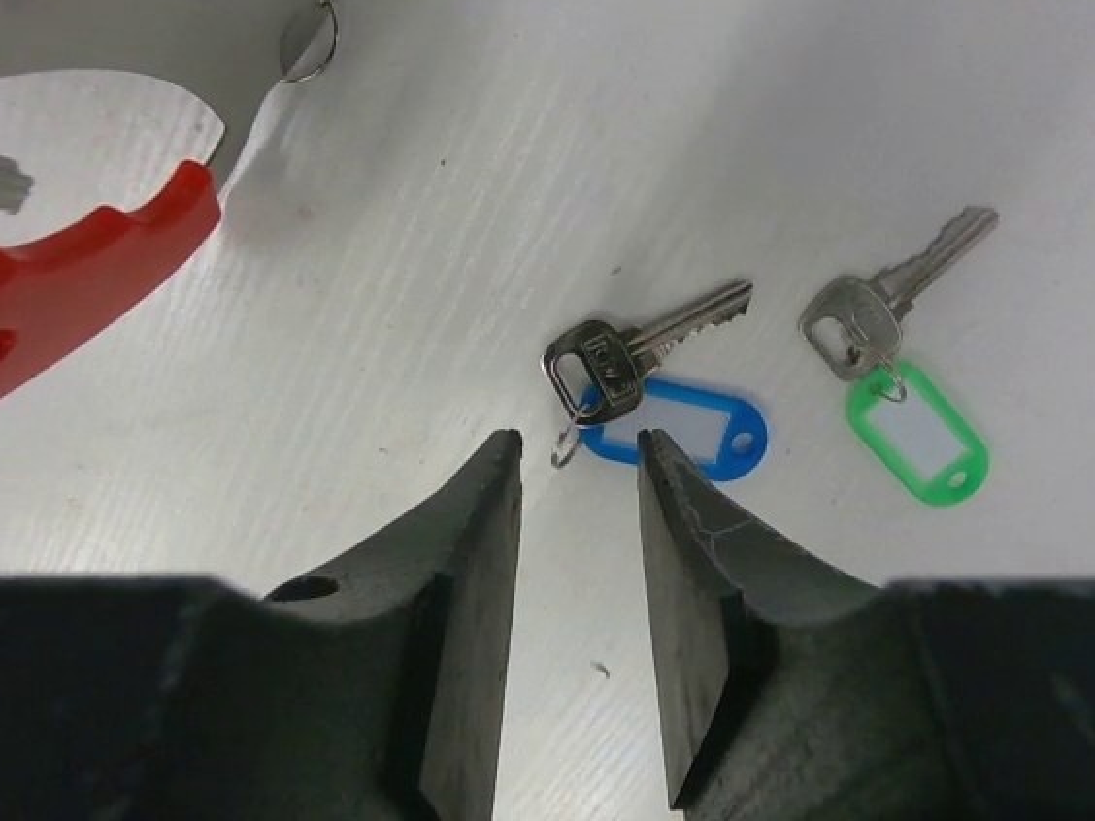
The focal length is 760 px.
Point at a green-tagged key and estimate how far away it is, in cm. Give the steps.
Pixel: (911, 427)
Endpoints: (886, 463), (949, 406)
Span in pixels = √((949 − 886)² + (463 − 406)²) = 85 px
Physical span ≈ 2.1 cm
Depth = focal length × physical span / span in pixels = 760 × 2.1 / 85 = 18.8 cm
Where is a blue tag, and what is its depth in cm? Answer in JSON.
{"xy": [742, 441], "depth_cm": 19.2}
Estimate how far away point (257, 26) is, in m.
0.138
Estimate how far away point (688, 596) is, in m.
0.078
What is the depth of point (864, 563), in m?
0.208
